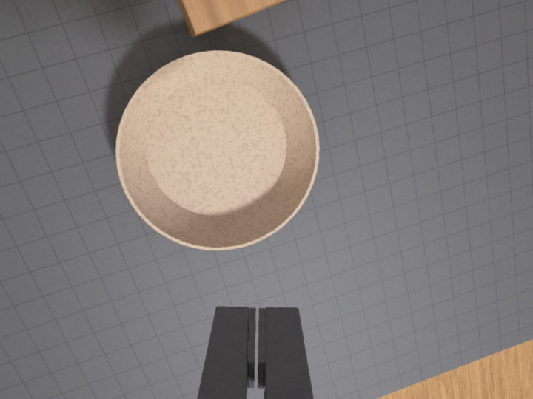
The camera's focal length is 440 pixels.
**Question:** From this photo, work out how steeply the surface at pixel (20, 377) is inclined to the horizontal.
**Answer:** about 0 deg

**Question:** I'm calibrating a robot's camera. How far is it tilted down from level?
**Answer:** about 69 deg

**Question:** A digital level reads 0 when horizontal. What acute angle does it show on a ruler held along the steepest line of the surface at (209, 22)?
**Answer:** about 1 deg

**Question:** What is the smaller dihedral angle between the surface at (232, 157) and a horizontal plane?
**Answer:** about 0 deg

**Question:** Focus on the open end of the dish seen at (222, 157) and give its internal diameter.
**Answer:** about 4 inches

